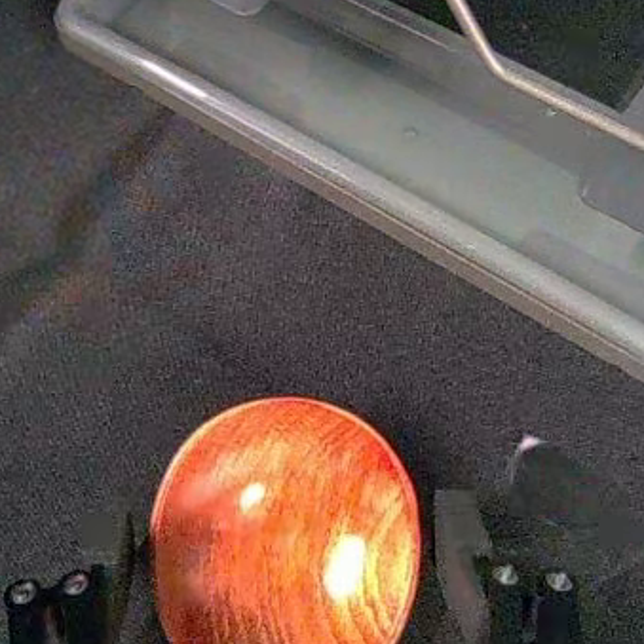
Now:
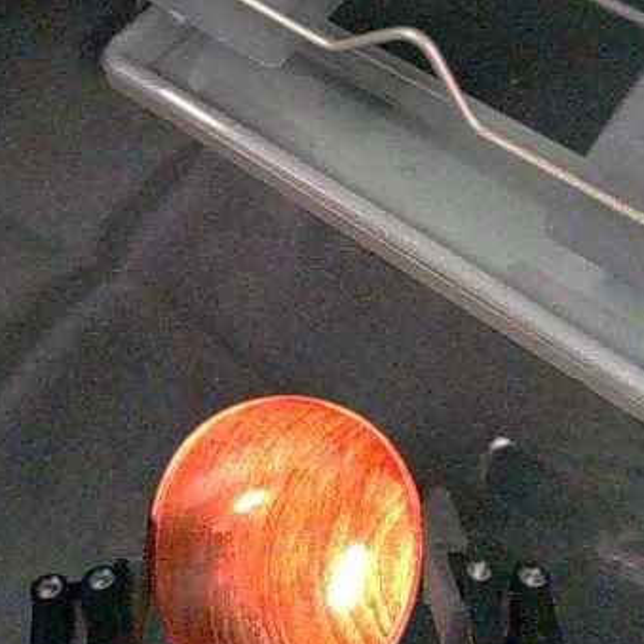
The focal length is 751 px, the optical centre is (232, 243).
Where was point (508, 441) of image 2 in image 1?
[537, 439]
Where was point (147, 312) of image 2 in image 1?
[116, 307]
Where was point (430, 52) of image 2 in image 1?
out of view
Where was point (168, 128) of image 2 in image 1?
[134, 94]
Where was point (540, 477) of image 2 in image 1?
[575, 477]
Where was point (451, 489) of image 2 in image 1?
[471, 491]
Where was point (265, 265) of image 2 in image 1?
[249, 246]
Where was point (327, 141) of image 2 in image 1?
[316, 101]
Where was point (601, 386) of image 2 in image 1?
[642, 371]
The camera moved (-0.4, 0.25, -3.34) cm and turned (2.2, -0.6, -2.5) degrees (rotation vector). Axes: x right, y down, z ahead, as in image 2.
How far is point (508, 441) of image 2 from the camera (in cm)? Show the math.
In image 1: (537, 439)
Lens distortion: small
Corrected for the turn = (537, 439) rotated by (-2.2, 0.6, 2.5) degrees = (540, 485)
Disparity in y = 485 - 441 = 44 px
Pixels from centre = 485 - 243 = 242 px
Depth = (focal length * move down - pixels from centre * move ahead) / disparity = (751 * 0.25 - 242 * (-3.34)) / 44 = (187.75 - (-808.28)) / 44 = 996.03 / 44 = 22.6 cm
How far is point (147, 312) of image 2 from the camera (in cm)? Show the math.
In image 1: (116, 307)
Lens distortion: small
Corrected for the turn = (116, 307) rotated by (-2.2, 0.6, 2.5) degrees = (120, 331)
Disparity in x = 120 - 147 = -27 px
Pixels from centre = 120 - 232 = -112 px
Depth = (focal length * move right - pixels from centre * move ahead) / disparity = (751 * (-0.4) - (-112) * (-3.34)) / (-27) = (-300.4 - 374.08) / (-27) = -674.48 / (-27) = 25.0 cm
